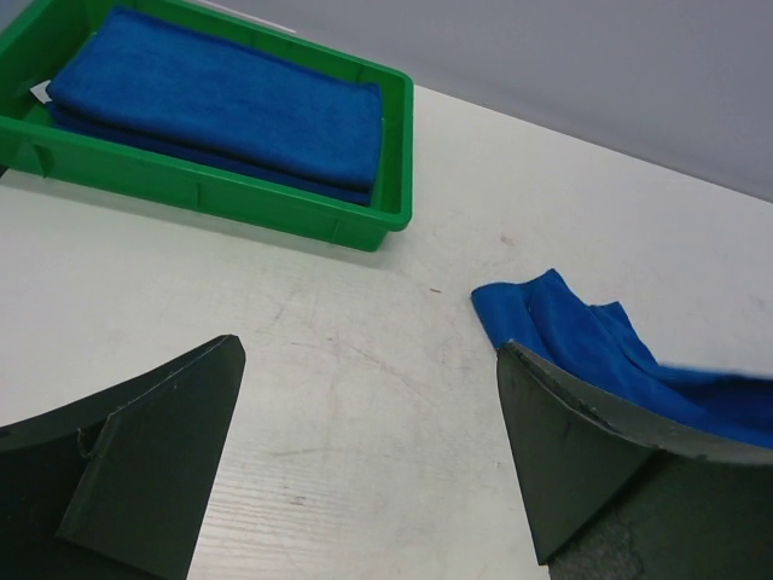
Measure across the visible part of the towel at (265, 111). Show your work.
Actual span ~ 29.4 cm
Edge pixels: (71, 62), (381, 141)
Span in the image = sqrt((381 - 71)**2 + (141 - 62)**2) = 320 px
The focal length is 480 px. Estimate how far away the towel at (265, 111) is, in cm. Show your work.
Depth = focal length * actual span / span in the image = 480 * 29.4 / 320 = 44.1 cm
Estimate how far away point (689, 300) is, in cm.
58.6
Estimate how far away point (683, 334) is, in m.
0.548
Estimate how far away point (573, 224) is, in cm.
59.9
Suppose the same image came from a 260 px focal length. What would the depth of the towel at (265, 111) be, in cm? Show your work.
Depth = focal length * actual span / span in the image = 260 * 29.4 / 320 = 23.9 cm
